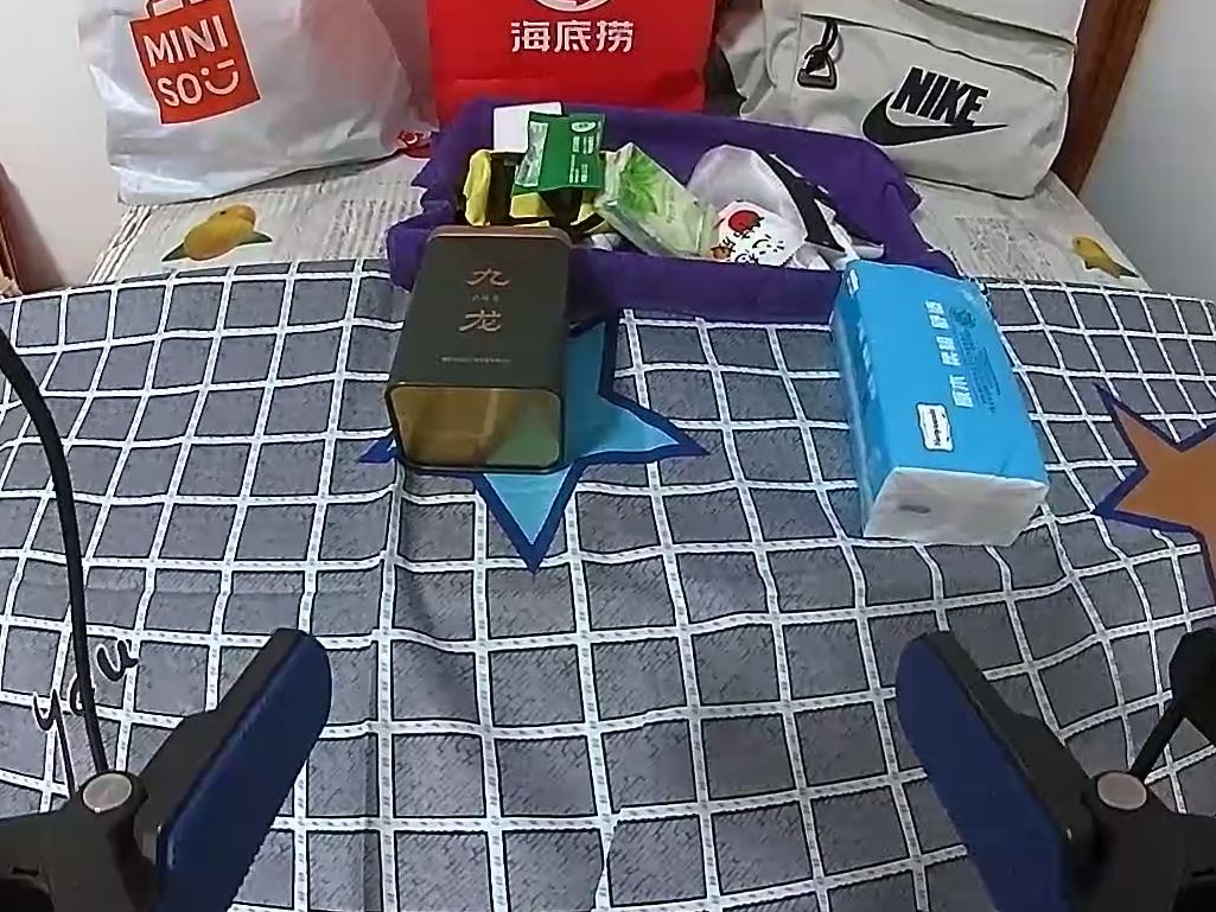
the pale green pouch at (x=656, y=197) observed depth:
433 mm
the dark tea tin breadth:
77 mm
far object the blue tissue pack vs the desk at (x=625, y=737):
The blue tissue pack
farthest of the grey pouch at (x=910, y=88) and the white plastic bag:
The grey pouch
